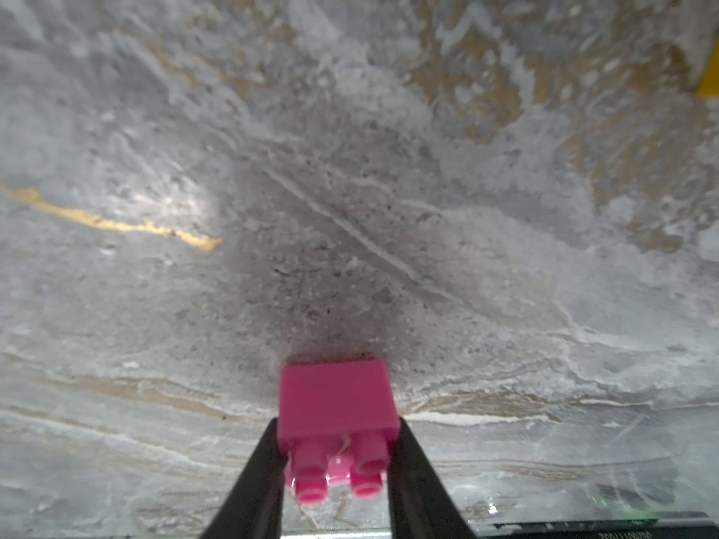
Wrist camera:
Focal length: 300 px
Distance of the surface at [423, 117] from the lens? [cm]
about 6.2 cm

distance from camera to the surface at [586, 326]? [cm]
about 10.5 cm

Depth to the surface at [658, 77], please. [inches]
about 2.6 in

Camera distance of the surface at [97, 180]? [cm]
about 5.7 cm

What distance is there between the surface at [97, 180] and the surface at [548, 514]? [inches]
about 10.3 in

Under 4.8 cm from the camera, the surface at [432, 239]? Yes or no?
no

